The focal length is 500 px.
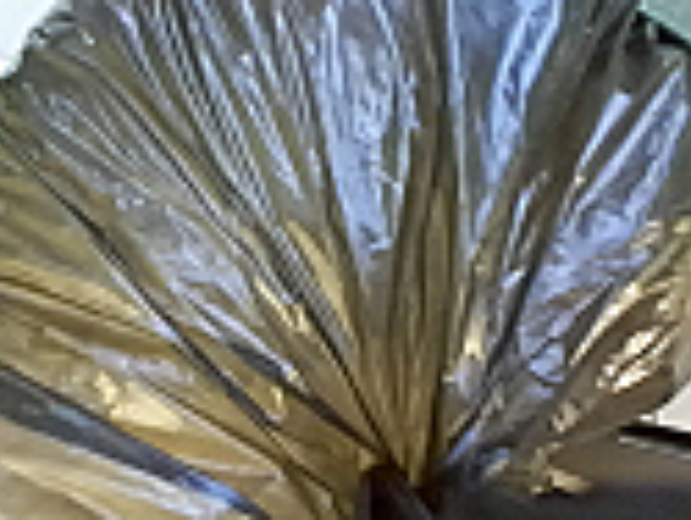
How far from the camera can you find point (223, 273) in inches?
5.02

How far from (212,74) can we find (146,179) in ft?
0.106

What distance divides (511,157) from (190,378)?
0.324ft

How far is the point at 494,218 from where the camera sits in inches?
5.00

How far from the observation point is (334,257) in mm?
126

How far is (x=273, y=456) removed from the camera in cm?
12.9

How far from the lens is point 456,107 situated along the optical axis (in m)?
0.125

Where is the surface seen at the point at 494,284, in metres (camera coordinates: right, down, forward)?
(0.037, 0.006, 0.128)

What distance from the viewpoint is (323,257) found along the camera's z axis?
126 millimetres

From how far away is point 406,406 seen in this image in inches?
4.99

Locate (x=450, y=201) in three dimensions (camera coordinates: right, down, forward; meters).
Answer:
(0.026, -0.014, 0.125)

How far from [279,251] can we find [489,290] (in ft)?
0.175

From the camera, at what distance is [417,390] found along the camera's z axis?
4.98 inches

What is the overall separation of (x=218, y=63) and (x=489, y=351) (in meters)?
0.099

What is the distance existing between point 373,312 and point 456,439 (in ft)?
0.125

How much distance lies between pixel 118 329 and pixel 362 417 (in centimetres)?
6.8

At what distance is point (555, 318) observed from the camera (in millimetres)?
133

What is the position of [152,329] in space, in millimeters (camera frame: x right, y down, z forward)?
(-51, 18, 129)
